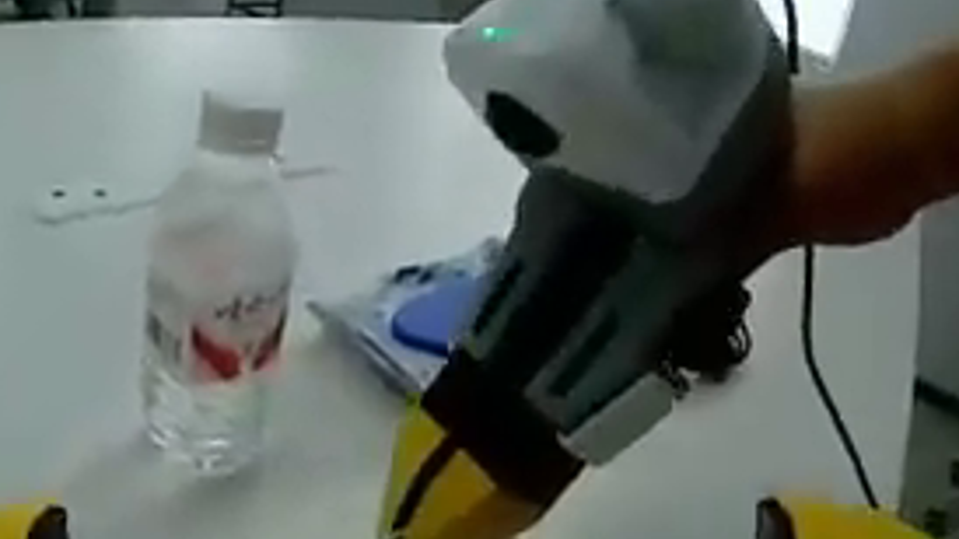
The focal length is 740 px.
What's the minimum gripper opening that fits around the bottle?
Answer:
0.058 metres
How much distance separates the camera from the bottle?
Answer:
0.271 metres
